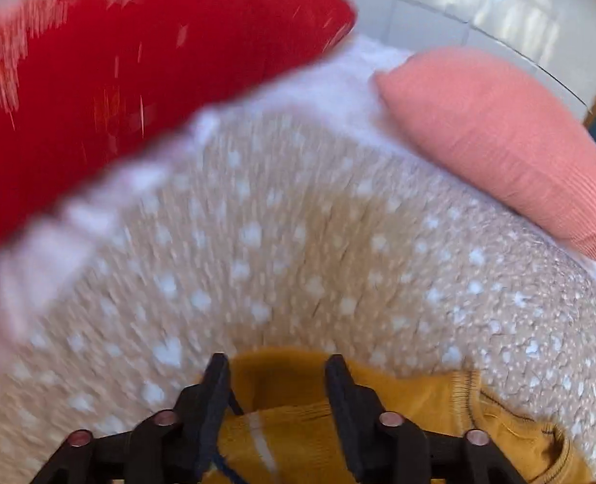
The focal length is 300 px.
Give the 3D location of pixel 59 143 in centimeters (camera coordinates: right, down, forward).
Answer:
(-16.9, -8.0, 15.9)

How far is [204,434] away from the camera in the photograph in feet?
0.216

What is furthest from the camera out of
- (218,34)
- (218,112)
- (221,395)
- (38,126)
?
(218,112)

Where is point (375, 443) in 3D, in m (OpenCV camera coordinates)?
(0.022, 0.052, 0.065)

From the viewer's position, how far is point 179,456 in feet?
0.186

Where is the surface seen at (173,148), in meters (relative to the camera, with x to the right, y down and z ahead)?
(-0.120, -0.096, 0.269)

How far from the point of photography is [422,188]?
0.273 m

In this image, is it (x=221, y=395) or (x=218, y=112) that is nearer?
(x=221, y=395)

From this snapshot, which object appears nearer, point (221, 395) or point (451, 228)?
point (221, 395)

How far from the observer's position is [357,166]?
274 mm

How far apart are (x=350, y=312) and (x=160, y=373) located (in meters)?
0.121

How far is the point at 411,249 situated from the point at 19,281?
0.308 metres

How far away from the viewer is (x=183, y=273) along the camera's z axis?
0.180 meters

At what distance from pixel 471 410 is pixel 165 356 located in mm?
187

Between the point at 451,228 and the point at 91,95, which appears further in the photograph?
the point at 451,228

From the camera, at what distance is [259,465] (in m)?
0.111

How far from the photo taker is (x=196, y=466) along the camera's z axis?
5.5 cm

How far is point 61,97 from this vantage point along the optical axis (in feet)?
0.459

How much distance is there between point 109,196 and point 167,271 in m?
0.106

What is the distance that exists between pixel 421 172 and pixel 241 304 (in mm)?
225

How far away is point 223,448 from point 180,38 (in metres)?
0.281

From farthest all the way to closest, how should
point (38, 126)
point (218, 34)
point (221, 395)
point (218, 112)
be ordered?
point (218, 112)
point (218, 34)
point (38, 126)
point (221, 395)

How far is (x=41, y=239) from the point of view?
175mm
